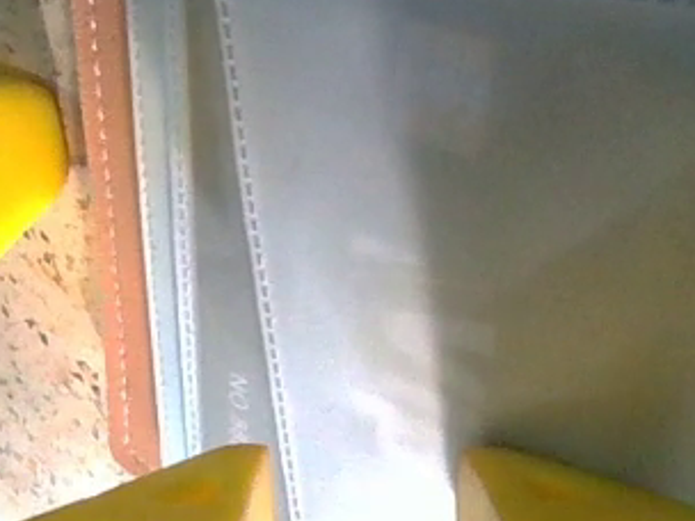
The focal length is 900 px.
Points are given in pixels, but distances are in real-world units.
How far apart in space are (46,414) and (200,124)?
9.1 cm

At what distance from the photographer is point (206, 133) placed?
0.098 meters

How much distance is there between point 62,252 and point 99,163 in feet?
0.093

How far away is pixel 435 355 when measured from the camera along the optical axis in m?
0.090

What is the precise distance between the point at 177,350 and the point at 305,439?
0.025m

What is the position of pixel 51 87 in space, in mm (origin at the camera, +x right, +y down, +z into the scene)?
(-41, -24, 122)

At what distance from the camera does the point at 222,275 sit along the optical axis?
10.7 cm

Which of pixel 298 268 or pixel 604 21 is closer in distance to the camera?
pixel 604 21

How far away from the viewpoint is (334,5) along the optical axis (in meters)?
0.077

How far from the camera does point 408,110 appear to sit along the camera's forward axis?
0.078 meters

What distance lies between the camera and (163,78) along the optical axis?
10.0 cm

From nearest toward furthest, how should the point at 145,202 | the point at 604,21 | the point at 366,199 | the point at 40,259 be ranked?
the point at 604,21, the point at 366,199, the point at 145,202, the point at 40,259

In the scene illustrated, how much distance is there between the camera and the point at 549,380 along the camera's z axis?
0.084 metres

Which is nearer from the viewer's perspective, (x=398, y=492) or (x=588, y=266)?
(x=588, y=266)

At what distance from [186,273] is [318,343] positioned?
0.91 inches

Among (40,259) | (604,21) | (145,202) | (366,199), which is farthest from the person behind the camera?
(40,259)

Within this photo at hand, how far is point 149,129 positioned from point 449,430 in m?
0.049

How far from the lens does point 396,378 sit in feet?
0.313

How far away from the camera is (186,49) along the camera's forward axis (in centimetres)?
9.4

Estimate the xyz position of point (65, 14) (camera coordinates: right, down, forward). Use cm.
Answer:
(-3.6, -3.2, 11.3)

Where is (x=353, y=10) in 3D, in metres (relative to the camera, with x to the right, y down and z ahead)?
(0.000, -0.022, 0.077)

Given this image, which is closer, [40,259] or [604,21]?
[604,21]
